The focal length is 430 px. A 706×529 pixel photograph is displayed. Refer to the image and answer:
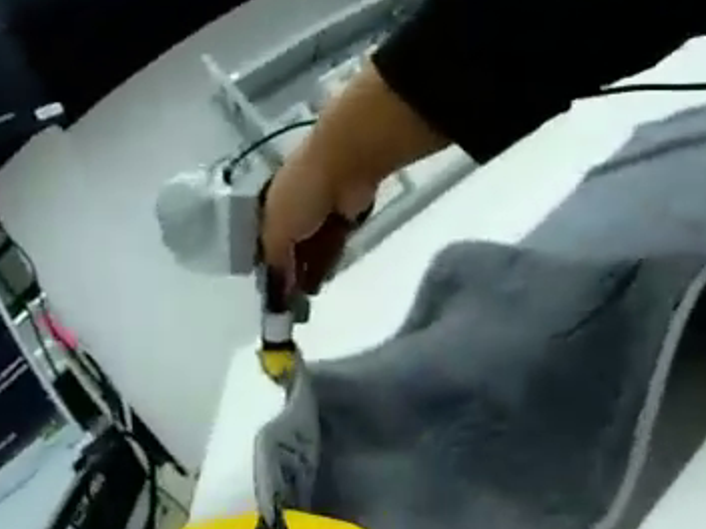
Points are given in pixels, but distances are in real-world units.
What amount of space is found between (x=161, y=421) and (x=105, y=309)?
2.685 feet

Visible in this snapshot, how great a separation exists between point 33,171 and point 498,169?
2.87m

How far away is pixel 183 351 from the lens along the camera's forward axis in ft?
8.11

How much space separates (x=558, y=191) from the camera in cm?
52.9

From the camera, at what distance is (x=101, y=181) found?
2.45m

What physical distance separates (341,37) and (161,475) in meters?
3.10

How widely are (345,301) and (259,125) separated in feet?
5.40

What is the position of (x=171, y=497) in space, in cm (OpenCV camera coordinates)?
(-107.0, 142.8, 213.6)

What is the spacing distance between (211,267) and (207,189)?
0.06 m

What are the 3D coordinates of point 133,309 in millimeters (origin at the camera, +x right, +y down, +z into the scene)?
(-1372, 263, 2403)

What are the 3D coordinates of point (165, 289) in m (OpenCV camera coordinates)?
(-1.178, 0.142, 2.495)

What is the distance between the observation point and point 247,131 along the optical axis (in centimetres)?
273.5

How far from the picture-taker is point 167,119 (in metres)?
2.65

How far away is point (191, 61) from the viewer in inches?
106.14

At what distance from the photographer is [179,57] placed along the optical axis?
267.9cm

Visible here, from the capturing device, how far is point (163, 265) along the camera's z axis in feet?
8.25

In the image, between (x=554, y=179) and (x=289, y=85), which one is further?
(x=289, y=85)

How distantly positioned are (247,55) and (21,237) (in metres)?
2.06

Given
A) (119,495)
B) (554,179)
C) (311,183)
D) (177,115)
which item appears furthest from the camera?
(177,115)

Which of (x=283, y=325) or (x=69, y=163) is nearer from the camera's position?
(x=283, y=325)

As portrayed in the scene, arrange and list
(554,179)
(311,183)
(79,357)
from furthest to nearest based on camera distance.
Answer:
(79,357)
(554,179)
(311,183)

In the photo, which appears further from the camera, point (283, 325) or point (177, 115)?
point (177, 115)

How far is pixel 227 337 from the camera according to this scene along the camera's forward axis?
2.58m
